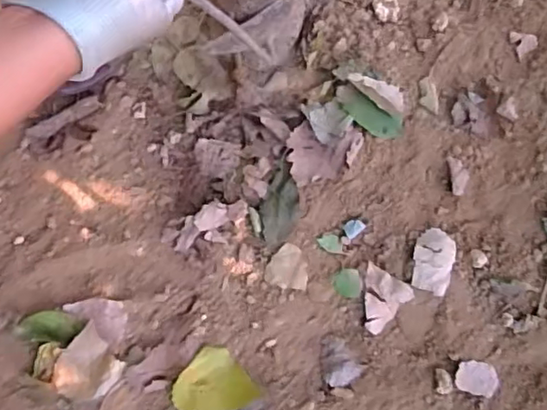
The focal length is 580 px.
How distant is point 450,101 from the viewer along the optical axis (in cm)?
68.6

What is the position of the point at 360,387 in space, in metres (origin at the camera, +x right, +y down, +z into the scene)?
(0.089, 0.188, 0.598)

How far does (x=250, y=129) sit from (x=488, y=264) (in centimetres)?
30.0

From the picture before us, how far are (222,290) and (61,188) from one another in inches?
8.13

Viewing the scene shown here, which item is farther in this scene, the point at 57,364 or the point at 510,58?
the point at 510,58

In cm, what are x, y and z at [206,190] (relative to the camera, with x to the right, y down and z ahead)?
(-7.2, -1.5, 62.1)

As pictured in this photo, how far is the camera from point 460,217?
0.66 metres

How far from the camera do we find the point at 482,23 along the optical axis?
0.71 m

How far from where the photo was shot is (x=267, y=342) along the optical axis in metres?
0.60

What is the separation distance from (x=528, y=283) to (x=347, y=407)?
0.782 feet

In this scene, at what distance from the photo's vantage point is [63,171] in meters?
0.62

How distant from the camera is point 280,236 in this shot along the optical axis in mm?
611

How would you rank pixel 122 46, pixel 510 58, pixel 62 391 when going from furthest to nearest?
pixel 510 58 > pixel 62 391 > pixel 122 46

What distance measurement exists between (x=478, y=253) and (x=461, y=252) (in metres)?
0.02

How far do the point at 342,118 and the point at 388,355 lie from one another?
0.26 meters

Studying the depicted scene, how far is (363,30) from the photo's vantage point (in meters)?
0.69

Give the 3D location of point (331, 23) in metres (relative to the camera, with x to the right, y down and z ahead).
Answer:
(0.068, -0.212, 0.682)

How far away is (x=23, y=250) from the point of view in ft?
1.98

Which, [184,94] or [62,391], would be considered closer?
[62,391]

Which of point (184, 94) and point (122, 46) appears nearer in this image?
point (122, 46)

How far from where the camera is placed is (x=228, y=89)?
647mm

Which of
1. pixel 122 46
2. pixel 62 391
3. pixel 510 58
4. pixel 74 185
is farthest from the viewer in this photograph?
pixel 510 58

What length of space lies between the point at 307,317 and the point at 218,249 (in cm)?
11.8
